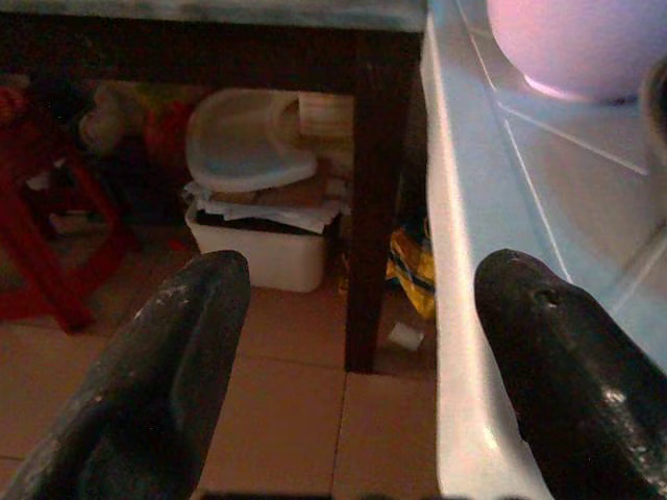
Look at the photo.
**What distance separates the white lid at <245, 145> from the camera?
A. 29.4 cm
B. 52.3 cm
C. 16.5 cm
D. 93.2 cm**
D

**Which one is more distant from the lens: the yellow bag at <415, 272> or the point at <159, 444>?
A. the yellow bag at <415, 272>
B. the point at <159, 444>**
A

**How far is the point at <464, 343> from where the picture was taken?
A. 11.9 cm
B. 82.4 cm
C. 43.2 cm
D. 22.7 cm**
A

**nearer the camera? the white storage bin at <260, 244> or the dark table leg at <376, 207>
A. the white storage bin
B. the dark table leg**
B

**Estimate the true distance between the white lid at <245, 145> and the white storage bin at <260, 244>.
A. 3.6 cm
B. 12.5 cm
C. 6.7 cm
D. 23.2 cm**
D

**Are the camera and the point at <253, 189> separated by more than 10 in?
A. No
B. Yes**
B

